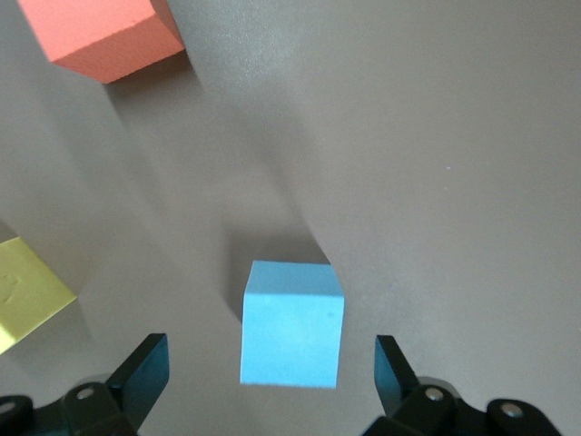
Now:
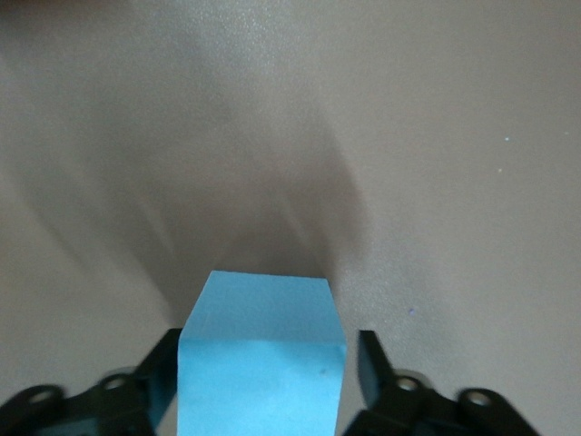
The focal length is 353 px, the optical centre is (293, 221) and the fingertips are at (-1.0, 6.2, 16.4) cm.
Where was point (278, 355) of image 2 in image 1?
[302, 305]
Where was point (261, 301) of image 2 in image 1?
[289, 277]
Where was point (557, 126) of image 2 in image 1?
[481, 159]
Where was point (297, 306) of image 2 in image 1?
[312, 279]
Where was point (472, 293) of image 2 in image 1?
[433, 274]
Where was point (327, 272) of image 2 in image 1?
[331, 260]
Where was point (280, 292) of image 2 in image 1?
[301, 271]
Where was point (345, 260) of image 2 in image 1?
[343, 252]
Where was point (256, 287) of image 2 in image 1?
[285, 269]
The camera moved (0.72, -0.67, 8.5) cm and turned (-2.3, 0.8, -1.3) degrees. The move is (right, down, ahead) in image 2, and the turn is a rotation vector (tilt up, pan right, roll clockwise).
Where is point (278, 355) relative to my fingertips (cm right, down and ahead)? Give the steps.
Match in image 1: (302, 305)
Lens distortion: small
Without the rotation = (302, 305) rotated by (2.3, -0.8, 1.3) degrees = (295, 290)
Parallax in y = 290 - 355 = -65 px
Pixels from centre = 290 - 221 = 69 px
Depth = (focal length · move down - pixels from centre · move ahead) / parallax = (353 · (-0.67) - 69 · 8.5) / (-65) = (-236.51 - 586.5) / (-65) = -823.01 / (-65) = 12.7 cm
Right of the camera = (x - centre x) · depth / focal length = (278 - 293) · 12.7 / 353 = -0.5 cm
Down from the camera = (y - centre y) · depth / focal length = (355 - 221) · 12.7 / 353 = 4.8 cm
Offset = (right, down, depth) - fingertips = (-0.5, 4.8, 12.7) - (-1.0, 6.2, 16.4) = (0.5, -1.4, -3.7) cm
If I closed now, would that point be between the fingertips? maybe
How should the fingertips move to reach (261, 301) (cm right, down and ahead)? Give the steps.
Match in image 1: (289, 277)
Lens distortion: small
Without the rotation = (289, 277) rotated by (2.3, -0.8, 1.3) degrees = (283, 262)
Parallax in y = 262 - 301 = -39 px
Pixels from centre = 262 - 221 = 41 px
Depth = (focal length · move down - pixels from centre · move ahead) / parallax = (353 · (-0.67) - 41 · 8.5) / (-39) = (-236.51 - 348.5) / (-39) = -585.01 / (-39) = 15.0 cm
Right of the camera = (x - centre x) · depth / focal length = (261 - 293) · 15.0 / 353 = -1.4 cm
Down from the camera = (y - centre y) · depth / focal length = (301 - 221) · 15.0 / 353 = 3.4 cm
Offset = (right, down, depth) - fingertips = (-1.4, 3.4, 15.0) - (-1.0, 6.2, 16.4) = (-0.4, -2.8, -1.4) cm
If I closed now, would that point be between the fingertips? no
